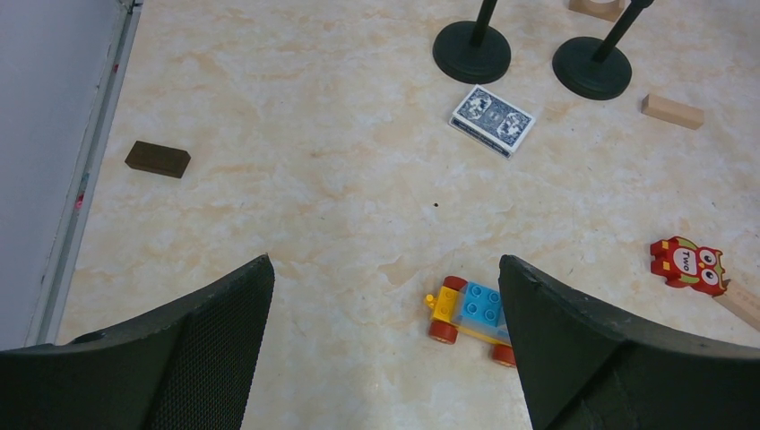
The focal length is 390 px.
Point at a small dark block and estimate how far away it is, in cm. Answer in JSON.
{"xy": [154, 159], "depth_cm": 42.5}
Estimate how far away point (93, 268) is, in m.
0.383
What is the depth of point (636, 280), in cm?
42.2
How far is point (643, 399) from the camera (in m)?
0.066
